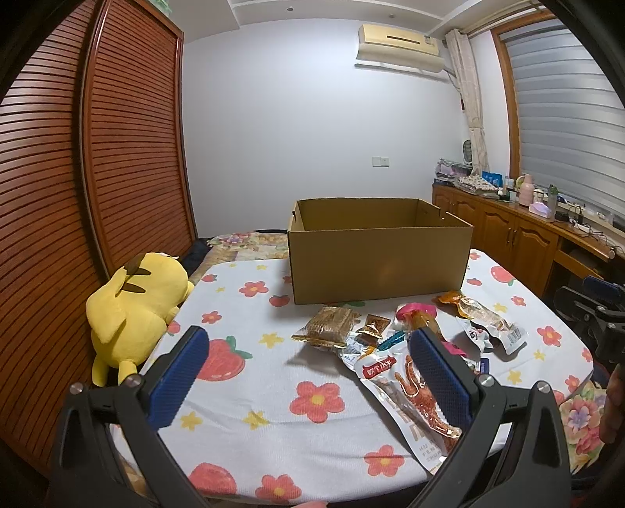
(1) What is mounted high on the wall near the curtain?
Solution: It is an air conditioner.
(2) How far from the camera would you say the point at column 327, row 323 is (inches)?
Solution: 10.9
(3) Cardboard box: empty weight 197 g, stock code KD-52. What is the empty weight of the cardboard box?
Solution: 197 g
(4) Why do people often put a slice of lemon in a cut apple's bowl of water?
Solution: The lemon's acid slows the apple from turning brown.
(5) Which is the closer of the two, the flowered table at column 274, row 410 or the yellow plush toy at column 135, row 309?
Solution: flowered table
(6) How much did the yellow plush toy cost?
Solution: I can't tell its price from the photo.
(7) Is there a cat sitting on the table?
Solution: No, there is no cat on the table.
